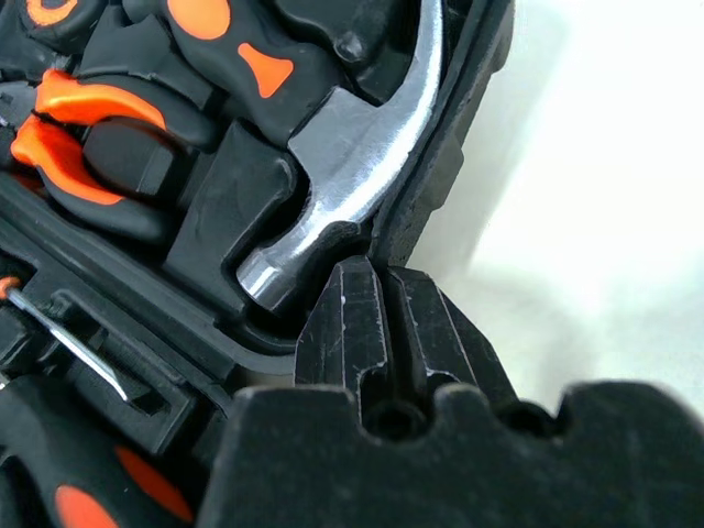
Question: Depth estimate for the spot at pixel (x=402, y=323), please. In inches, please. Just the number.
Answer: 3

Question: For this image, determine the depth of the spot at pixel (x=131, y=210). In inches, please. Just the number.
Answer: 5

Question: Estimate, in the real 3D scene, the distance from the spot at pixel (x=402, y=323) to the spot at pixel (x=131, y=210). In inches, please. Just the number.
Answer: 4

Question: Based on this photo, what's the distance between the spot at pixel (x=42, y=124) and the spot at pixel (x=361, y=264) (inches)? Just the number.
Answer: 6

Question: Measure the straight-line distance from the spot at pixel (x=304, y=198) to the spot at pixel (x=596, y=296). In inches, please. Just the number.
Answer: 3

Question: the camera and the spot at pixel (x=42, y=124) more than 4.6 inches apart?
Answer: Yes.

